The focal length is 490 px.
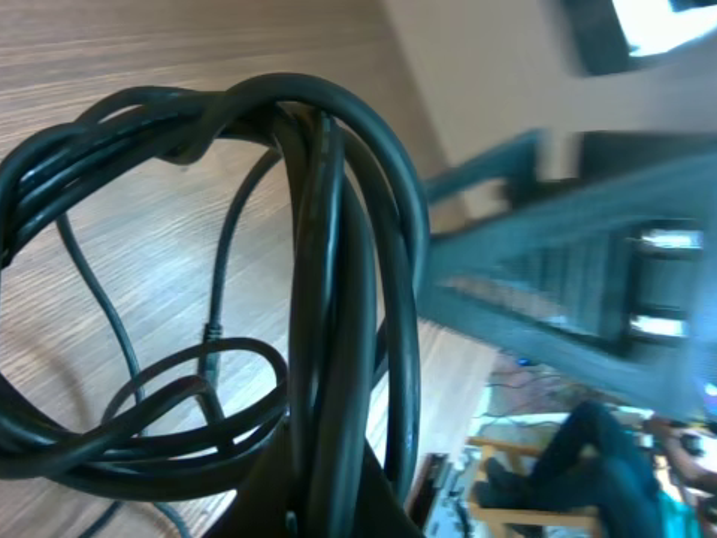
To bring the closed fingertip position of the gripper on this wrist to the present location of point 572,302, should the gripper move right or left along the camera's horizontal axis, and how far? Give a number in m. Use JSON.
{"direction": "right", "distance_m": 0.062}

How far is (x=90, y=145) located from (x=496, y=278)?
0.361 ft

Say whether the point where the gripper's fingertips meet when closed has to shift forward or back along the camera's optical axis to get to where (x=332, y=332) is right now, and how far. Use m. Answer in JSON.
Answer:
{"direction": "back", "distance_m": 0.020}

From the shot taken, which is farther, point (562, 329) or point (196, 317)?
point (196, 317)

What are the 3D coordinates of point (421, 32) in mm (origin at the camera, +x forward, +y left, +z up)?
(737, -95, 357)

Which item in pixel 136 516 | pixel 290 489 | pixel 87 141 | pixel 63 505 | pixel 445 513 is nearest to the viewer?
pixel 290 489

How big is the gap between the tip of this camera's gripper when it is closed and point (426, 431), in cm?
51.9

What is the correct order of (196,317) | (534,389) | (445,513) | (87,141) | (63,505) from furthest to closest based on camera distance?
(534,389) > (445,513) > (196,317) > (63,505) > (87,141)

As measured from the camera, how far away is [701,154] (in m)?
0.11

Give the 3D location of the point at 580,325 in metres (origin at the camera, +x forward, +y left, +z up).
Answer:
(0.126, -0.056, -0.014)

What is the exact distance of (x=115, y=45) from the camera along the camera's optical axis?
337 millimetres

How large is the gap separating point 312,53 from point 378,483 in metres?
0.56

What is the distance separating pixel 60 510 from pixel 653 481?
1.80 meters

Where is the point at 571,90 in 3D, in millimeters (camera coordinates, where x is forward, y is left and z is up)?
(691, -293, 248)

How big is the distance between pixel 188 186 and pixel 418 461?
0.39 m

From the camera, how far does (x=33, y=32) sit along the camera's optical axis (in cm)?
29.0

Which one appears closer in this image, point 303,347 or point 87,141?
point 303,347

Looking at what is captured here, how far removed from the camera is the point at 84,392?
27.2cm

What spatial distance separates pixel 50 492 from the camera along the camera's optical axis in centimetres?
24.7

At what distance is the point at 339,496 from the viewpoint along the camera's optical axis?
64 mm

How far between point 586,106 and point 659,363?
26.16 inches

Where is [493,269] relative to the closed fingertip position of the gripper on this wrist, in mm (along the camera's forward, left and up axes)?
(32, -43, 34)

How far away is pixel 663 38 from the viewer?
0.15m

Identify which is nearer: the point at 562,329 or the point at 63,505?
the point at 562,329

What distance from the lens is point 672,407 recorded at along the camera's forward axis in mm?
123

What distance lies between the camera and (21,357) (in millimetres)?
249

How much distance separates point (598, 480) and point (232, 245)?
1533mm
